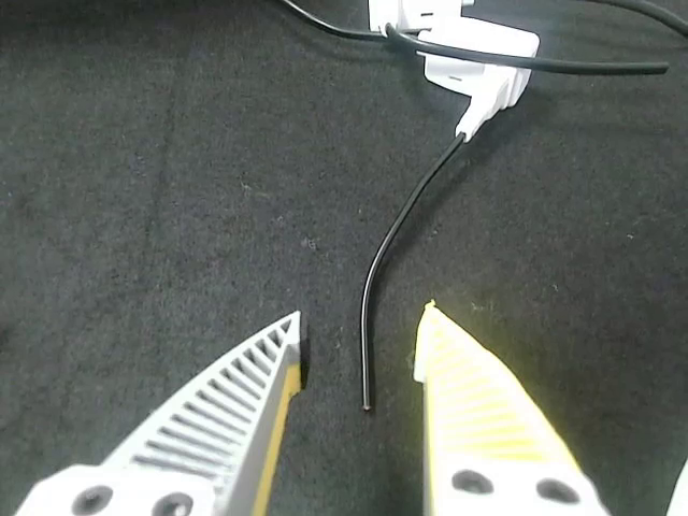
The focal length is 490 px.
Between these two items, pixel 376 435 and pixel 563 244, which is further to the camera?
pixel 563 244

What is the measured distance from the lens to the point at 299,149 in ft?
0.764

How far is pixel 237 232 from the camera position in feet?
0.691

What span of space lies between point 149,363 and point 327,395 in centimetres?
6.7

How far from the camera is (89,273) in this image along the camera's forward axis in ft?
0.671

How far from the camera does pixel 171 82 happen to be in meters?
0.263

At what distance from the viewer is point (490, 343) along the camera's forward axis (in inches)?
7.05

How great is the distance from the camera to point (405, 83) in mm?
250

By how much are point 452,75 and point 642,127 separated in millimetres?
92

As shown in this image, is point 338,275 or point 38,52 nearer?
point 338,275

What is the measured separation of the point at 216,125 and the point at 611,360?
19.9cm

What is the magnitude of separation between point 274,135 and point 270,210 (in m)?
0.044

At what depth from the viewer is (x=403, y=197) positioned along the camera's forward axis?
21.5cm

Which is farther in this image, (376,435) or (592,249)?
(592,249)

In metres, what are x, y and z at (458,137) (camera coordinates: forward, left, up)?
(0.214, -0.055, 0.050)

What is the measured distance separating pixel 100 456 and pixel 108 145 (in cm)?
14.7

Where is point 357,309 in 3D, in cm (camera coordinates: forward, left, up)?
(18.9, -1.0, -2.2)

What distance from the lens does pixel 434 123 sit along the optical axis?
236mm

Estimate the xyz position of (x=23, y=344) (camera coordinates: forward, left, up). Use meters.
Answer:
(0.189, 0.119, -0.036)

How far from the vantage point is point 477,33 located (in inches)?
8.88

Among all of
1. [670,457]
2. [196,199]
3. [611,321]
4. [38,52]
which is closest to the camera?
[670,457]

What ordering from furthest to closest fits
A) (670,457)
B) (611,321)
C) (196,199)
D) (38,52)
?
(38,52) → (196,199) → (611,321) → (670,457)

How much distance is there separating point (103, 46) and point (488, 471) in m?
0.298
